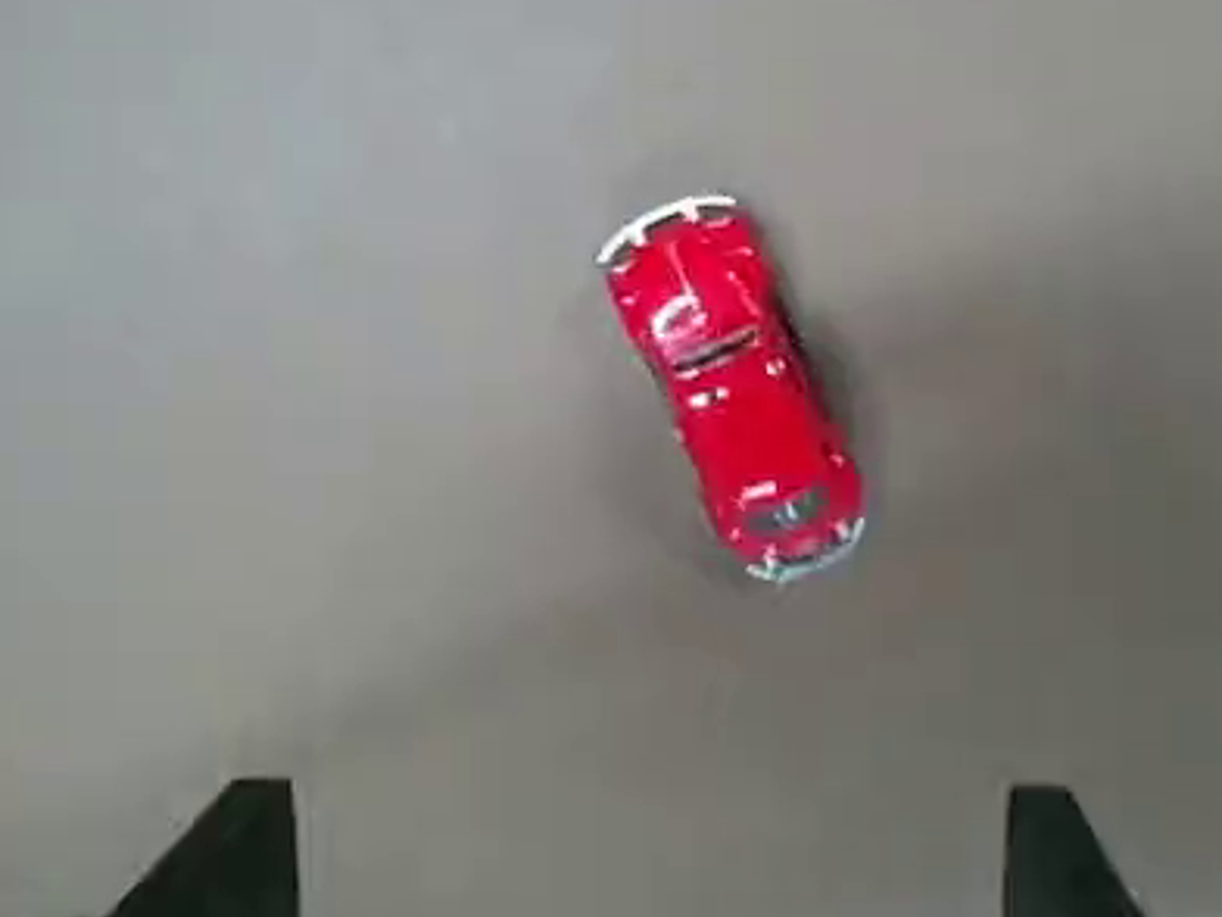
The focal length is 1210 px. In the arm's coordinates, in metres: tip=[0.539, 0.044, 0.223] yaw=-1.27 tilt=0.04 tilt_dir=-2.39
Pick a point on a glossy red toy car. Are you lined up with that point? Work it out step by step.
Glossy red toy car: at (693, 285)
Going straight down, the gripper lands at: (694, 475)
Gap right in the image ≈ 0.000 m
Gap up in the image ≈ 0.055 m
Image right, in the arm's axes = (cos(yaw), sin(yaw)) = (cos(-1.27), sin(-1.27)) = (0.296, -0.955)
Image up, in the arm's axes = (-sin(yaw), cos(yaw)) = (0.955, 0.296)
Move = gap right × image right + gap up × image up = 0.000 × (0.296, -0.955) + 0.055 × (0.955, 0.296) = (0.053, 0.016) m
New position = tip + move = (0.539, 0.044) + (0.053, 0.016) = (0.592, 0.060) m
Distance to move = √(0.053² + 0.016²) = 0.055 m
Lined up (within 0.02 m)? 0.055 ≥ 0.02, so no
